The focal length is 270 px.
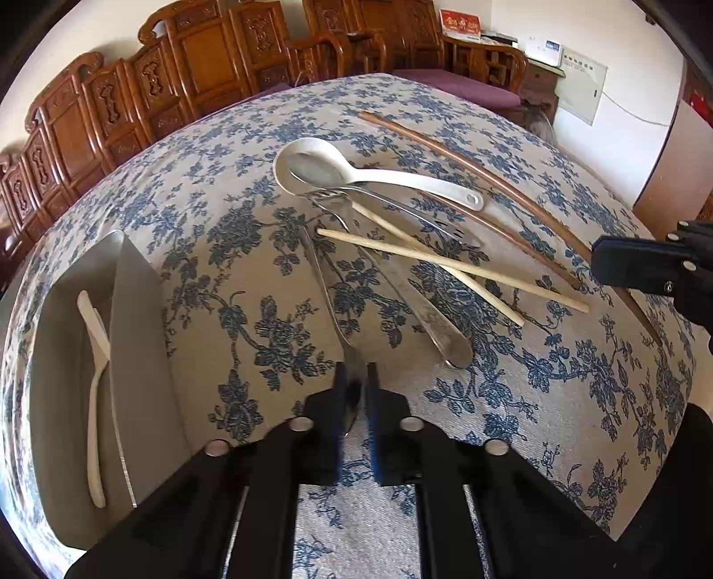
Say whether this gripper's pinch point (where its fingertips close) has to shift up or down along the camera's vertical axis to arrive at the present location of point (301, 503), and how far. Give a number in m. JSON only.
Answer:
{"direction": "down", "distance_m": 0.060}

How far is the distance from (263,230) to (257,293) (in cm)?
6.1

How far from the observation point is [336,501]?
0.337 ft

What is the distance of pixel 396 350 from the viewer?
5.57 inches

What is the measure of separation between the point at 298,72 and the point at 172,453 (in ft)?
4.015

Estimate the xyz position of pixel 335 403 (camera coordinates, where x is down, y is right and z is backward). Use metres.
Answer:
(0.035, -0.007, -0.092)

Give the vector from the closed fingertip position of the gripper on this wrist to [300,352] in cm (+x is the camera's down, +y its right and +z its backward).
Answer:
(-0.8, -3.0, -1.4)

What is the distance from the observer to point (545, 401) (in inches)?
4.62

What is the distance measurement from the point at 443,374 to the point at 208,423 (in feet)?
0.425

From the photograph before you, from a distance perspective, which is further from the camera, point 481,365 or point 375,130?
point 375,130

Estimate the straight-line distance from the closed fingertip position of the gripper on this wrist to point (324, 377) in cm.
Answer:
1.7

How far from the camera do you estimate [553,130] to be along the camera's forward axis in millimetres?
1081

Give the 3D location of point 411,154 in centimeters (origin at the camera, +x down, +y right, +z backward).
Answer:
(-15.2, 5.7, -24.7)

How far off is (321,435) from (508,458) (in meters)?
0.057

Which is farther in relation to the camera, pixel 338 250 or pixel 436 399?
pixel 338 250

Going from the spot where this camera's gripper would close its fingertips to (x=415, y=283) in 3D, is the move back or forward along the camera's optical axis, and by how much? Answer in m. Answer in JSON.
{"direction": "forward", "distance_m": 0.032}

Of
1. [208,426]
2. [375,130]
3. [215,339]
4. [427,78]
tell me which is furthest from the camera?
[427,78]

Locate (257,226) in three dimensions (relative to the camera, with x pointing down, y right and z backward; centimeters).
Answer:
(-6.0, -7.8, -20.2)

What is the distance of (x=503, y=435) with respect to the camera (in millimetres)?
112

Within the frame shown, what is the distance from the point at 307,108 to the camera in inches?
14.11

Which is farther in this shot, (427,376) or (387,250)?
(387,250)

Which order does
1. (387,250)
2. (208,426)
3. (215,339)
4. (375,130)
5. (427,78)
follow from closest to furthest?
(208,426)
(215,339)
(387,250)
(375,130)
(427,78)

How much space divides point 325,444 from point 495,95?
1160 millimetres

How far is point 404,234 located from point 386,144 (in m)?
0.152

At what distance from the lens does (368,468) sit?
11.1 cm

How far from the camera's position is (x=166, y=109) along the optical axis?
27.95 inches

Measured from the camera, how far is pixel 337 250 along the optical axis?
181mm
